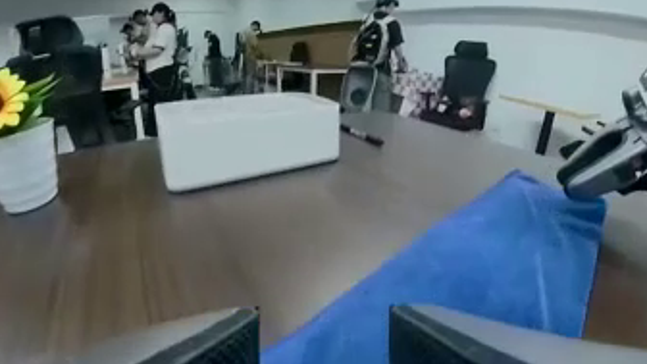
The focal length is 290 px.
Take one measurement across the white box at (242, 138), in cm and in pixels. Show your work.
Real size ≈ 24.6 cm
Endpoints: (160, 149), (338, 126)
Size in pixels = √((338 − 160)² + (149 − 126)²) = 179 px
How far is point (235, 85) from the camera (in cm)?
542.6
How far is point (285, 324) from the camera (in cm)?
17.3
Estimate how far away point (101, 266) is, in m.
0.204
